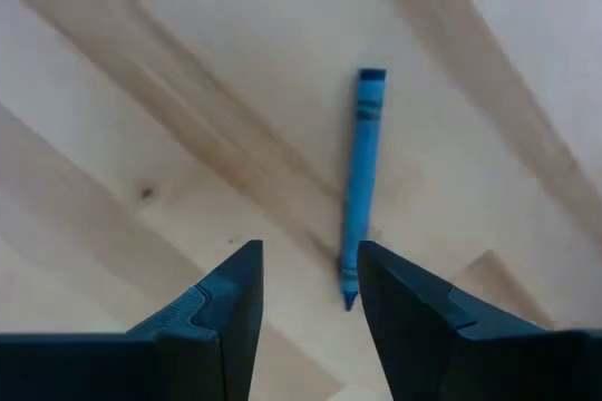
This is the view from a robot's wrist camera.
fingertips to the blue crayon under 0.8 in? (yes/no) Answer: No
